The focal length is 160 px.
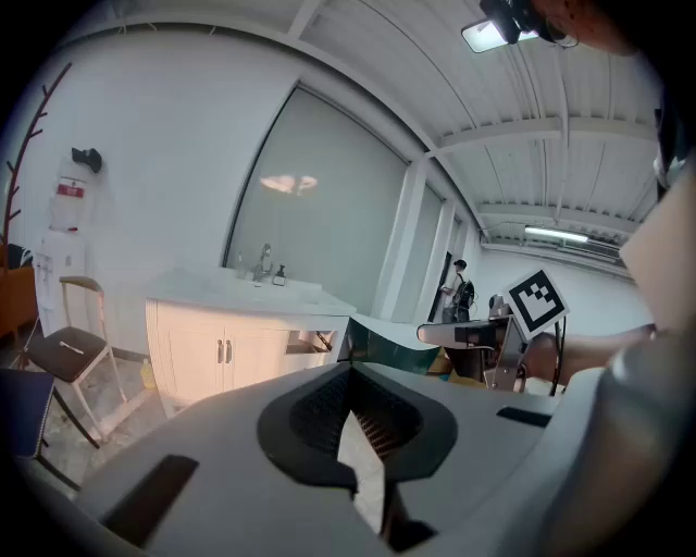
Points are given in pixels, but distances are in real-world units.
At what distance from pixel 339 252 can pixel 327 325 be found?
33.05 inches

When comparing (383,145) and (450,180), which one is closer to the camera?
(383,145)

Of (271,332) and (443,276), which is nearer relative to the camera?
(271,332)

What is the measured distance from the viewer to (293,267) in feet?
4.38

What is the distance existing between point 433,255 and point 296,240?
2127 millimetres

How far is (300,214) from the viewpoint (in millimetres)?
1289

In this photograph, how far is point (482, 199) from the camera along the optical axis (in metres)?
2.37

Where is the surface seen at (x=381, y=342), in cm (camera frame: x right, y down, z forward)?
(23.9, 47.1, 114.2)

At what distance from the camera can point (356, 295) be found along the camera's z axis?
5.754ft

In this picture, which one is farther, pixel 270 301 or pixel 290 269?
pixel 290 269

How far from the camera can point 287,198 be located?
1206mm

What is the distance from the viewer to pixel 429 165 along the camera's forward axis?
6.078 ft

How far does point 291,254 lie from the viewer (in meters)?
1.31

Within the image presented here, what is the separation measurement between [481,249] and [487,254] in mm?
196

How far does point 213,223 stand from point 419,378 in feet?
4.03

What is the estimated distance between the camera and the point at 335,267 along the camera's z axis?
61.26 inches

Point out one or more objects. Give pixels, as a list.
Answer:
- person (460,291)

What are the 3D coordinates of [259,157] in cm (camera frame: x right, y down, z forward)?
(-69.0, -93.7, 101.2)
